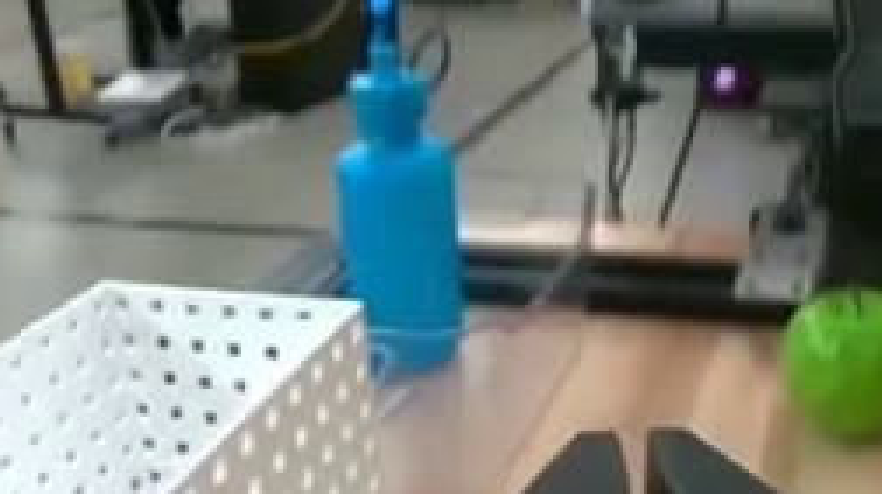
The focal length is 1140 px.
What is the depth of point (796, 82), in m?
1.06
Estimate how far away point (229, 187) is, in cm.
389.3
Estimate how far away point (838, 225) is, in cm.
73.0
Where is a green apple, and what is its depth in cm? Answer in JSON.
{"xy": [855, 338], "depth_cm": 60.1}
